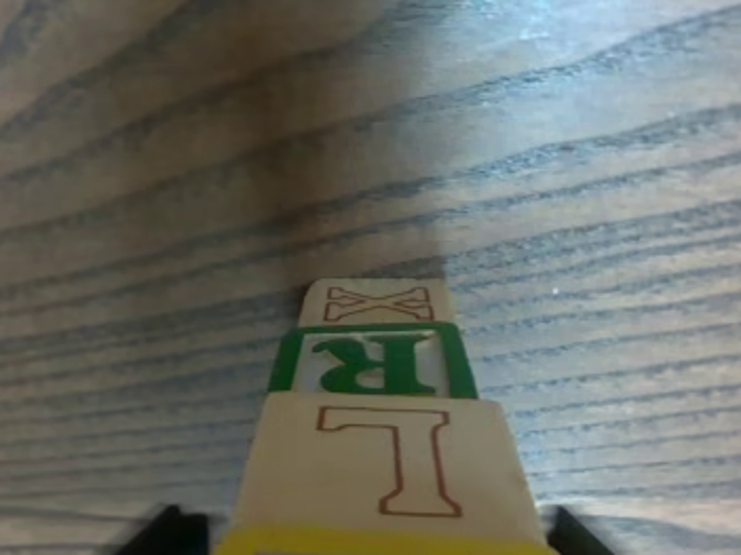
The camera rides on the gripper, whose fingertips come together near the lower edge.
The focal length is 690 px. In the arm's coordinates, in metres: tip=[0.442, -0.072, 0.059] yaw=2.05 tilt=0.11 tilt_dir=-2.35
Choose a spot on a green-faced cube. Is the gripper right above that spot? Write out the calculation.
Green-faced cube: pixel (393, 359)
Spot straight below the gripper: (358, 354)
Offset right in the picture: about 0.007 m
Offset up in the picture: about 0.021 m
Picture right, in the arm's axes = (cos(yaw), sin(yaw)) = (cos(2.05), sin(2.05)) = (-0.461, 0.887)
Picture up, in the arm's axes = (-sin(yaw), cos(yaw)) = (-0.887, -0.461)
Move = offset right * picture right + offset up * picture up = 0.007 * (-0.461, 0.887) + 0.021 * (-0.887, -0.461) = (-0.022, -0.003) m
Target = tip + move = (0.442, -0.072) + (-0.022, -0.003) = (0.420, -0.075) m
Distance to move = sqrt((-0.022)^2 + (-0.003)^2) = 0.022 m
Lined up (within 0.02 m)? 0.022 >= 0.02, so no
